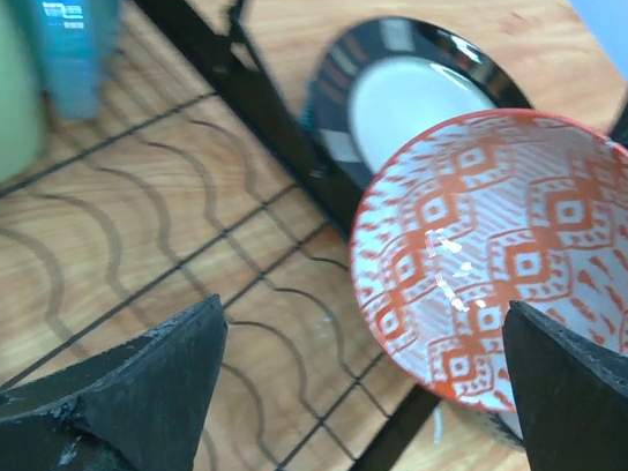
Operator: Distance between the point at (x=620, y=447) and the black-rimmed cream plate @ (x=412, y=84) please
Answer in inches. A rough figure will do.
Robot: about 15in
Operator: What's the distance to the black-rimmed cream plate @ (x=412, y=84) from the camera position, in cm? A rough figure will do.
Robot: about 42cm
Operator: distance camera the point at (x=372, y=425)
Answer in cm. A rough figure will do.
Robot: about 31cm
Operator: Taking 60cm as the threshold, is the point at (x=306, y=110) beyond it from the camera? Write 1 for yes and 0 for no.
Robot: 0
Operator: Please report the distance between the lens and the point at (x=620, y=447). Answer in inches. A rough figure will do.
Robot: about 3in
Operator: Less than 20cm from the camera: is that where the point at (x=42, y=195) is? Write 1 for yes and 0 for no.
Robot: 0
